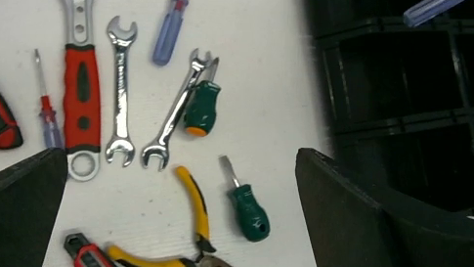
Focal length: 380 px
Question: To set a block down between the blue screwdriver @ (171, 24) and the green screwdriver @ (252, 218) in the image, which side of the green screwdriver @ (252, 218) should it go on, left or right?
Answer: left

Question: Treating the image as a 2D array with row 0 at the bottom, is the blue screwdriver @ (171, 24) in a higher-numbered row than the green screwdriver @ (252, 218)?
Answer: yes

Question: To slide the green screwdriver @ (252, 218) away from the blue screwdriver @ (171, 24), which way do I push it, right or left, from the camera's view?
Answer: right

